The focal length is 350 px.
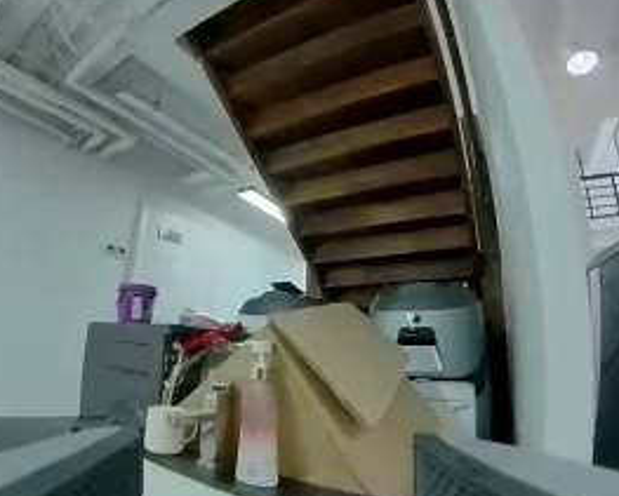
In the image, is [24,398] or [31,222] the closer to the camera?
[24,398]

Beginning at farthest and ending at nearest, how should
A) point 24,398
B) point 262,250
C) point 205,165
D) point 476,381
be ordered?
point 262,250
point 205,165
point 24,398
point 476,381

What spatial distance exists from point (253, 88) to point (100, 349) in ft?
5.241

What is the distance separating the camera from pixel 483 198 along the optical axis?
231.7 cm

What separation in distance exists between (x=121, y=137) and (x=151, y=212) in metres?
0.786

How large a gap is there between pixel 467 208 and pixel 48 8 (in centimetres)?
279.1

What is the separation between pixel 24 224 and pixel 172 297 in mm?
1405

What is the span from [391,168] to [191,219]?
6.865 ft

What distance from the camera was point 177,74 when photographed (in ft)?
6.349

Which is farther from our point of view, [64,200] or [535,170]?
[64,200]

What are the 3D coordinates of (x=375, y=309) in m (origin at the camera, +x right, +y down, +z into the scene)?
(0.313, 0.287, 1.657)

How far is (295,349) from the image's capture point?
627 millimetres

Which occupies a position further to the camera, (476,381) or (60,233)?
(60,233)

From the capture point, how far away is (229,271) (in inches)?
146.61

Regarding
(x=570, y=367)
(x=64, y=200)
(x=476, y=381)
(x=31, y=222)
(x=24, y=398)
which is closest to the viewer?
(x=570, y=367)

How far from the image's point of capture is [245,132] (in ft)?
7.035

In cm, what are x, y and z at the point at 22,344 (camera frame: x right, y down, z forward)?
(-189.5, 63.4, 188.5)

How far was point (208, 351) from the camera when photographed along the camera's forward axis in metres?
1.049

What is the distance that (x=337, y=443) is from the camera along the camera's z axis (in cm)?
55.9

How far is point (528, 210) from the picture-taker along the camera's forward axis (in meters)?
0.732

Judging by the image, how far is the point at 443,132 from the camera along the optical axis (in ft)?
6.065

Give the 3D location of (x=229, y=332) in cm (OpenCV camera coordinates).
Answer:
(-25.7, 27.4, 110.9)

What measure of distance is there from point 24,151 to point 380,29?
2462 mm
